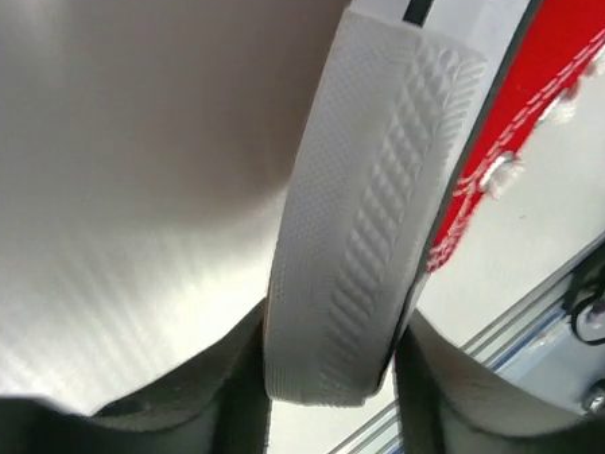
Prompt: please estimate depth for pixel <501, 385>
In cm, please.
Response: 8.2 centimeters

Prompt: please estimate depth for pixel <45, 200>
In cm, please.
Response: 12.1 centimeters

Prompt: please estimate depth for pixel <205, 311>
In cm, please.
Response: 17.1 centimeters

Prompt: please estimate depth for pixel <311, 307>
In cm, please.
Response: 9.6 centimeters

Prompt: please estimate depth for pixel <473, 49>
In cm, please.
Response: 7.9 centimeters

Prompt: please estimate depth for pixel <287, 173>
In cm, please.
Response: 16.1 centimeters

Prompt: Measure how far pixel <85, 2> and pixel <205, 311> are from each other. In cm, please.
Response: 9.7 centimeters

